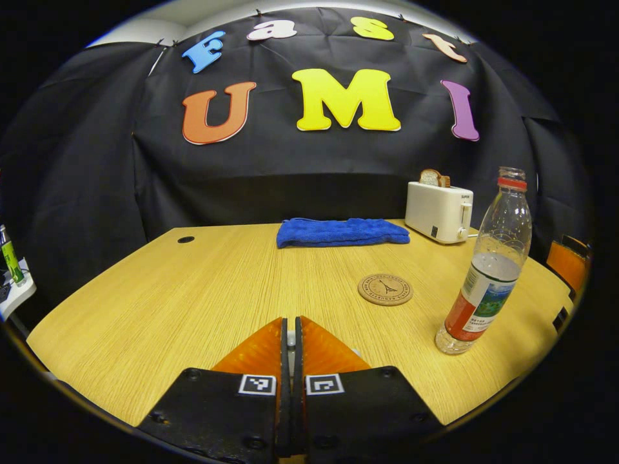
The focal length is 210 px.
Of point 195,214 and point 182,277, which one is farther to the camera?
point 195,214

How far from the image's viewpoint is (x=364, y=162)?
593 mm

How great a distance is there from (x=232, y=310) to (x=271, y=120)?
0.630 m

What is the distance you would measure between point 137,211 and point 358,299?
0.862 metres

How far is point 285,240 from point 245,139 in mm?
412

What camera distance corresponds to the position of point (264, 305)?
0.267 m

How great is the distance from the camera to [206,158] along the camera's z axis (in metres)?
0.605

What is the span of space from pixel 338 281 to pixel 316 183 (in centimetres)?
39.1

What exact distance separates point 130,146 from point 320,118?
0.772 m

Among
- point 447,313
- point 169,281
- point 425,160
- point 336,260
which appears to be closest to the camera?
point 447,313

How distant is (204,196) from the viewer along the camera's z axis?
648 millimetres

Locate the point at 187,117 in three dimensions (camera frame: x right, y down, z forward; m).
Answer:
(-0.448, -0.503, 0.567)

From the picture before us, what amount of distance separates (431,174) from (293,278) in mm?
478

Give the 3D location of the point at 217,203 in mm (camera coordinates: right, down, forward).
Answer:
(-316, -113, 657)

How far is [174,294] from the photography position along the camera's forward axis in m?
0.269

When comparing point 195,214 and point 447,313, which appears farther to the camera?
point 195,214

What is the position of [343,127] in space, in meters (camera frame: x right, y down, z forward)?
(0.114, -0.371, 0.567)

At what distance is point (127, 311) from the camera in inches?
7.87

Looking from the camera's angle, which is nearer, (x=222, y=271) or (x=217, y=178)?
(x=222, y=271)

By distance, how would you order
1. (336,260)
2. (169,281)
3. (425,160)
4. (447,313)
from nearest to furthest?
(447,313), (169,281), (336,260), (425,160)

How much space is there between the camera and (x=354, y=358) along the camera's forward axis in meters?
0.089

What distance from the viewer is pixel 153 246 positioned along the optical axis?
0.470 meters

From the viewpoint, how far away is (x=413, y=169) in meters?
0.584
